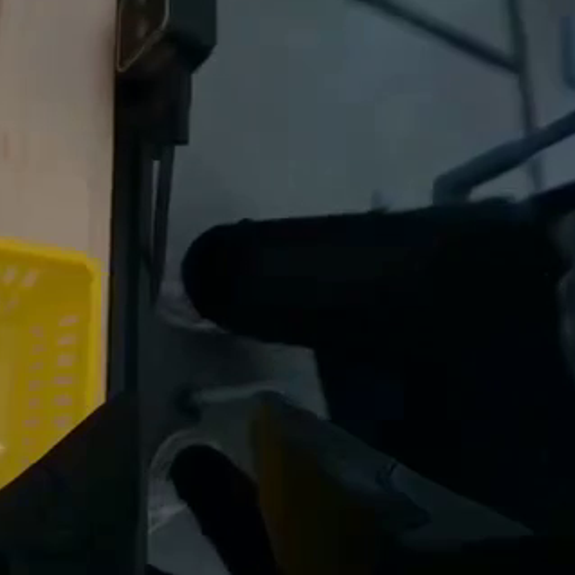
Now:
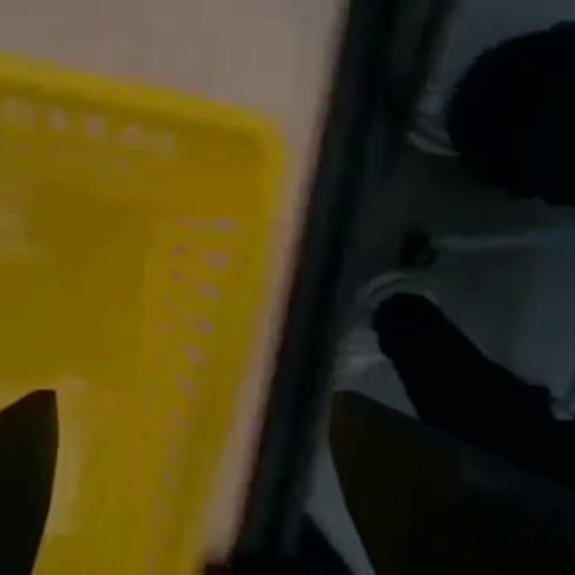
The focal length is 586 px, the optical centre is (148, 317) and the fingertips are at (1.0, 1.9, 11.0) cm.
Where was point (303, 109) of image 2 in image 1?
[98, 264]
